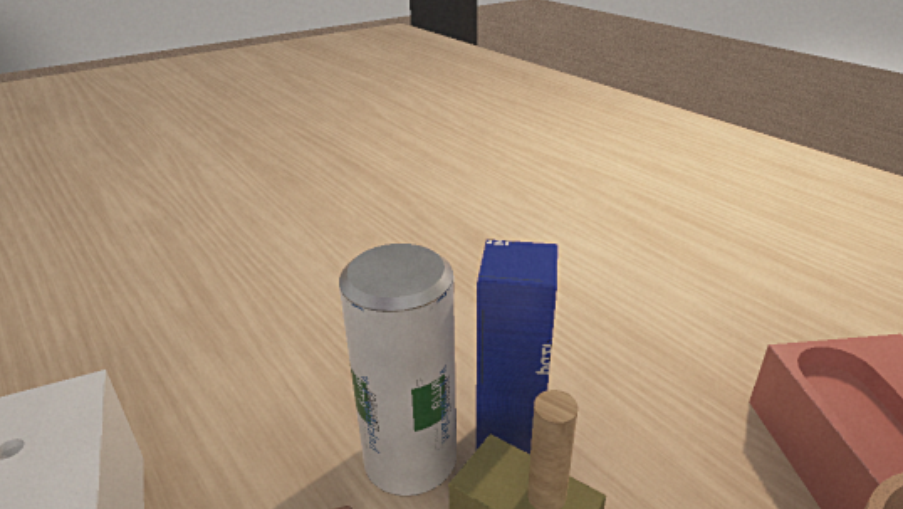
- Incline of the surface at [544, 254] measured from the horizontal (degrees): 0 degrees
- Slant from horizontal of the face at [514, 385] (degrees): 90 degrees
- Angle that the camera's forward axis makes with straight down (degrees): 58 degrees
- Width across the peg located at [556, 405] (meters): 0.017 m
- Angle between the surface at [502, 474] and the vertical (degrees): 90 degrees
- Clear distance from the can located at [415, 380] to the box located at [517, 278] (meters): 0.012 m
